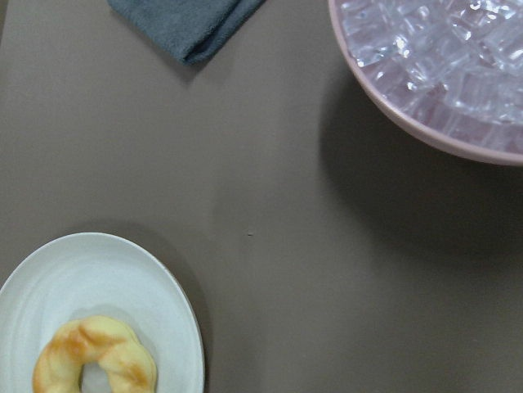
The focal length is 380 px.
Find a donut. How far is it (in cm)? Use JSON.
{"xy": [100, 339], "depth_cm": 28.6}
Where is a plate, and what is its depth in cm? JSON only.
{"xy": [82, 274], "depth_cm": 32.3}
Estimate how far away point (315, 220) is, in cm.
28.5
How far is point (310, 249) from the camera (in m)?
0.28
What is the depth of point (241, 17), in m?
0.32
